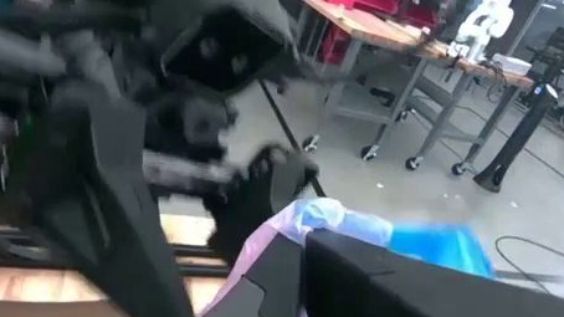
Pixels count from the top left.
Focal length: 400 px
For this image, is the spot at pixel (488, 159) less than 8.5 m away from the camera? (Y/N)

Y.

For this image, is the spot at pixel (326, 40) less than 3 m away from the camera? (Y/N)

N.

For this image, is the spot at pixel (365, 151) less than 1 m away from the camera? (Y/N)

N.

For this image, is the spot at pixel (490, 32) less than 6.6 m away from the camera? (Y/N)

Y.

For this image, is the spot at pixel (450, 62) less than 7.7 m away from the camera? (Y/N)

Y.

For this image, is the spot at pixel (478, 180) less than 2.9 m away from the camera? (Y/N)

N.

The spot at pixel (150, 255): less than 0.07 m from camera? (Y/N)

N.

